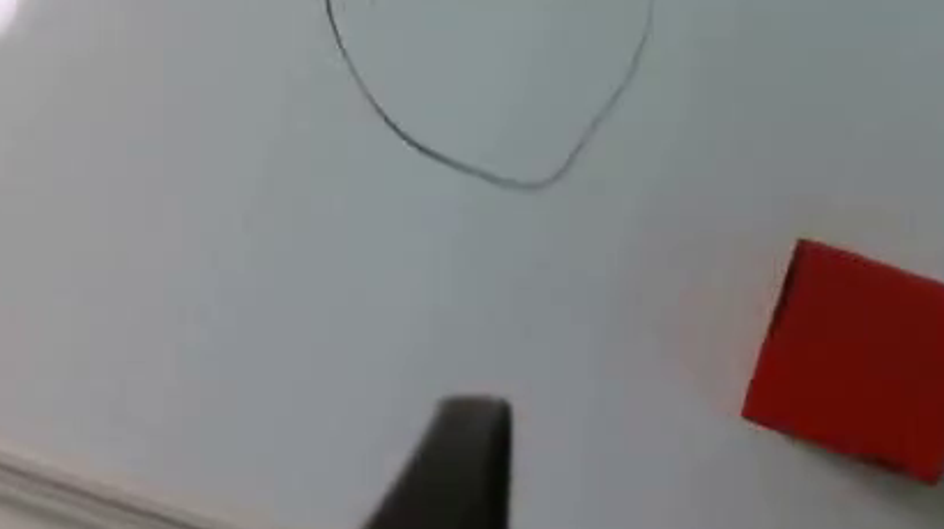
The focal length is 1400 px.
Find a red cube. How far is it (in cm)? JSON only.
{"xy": [869, 359], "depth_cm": 34.1}
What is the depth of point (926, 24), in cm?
41.2
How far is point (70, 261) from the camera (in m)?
0.45
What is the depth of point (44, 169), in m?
0.46
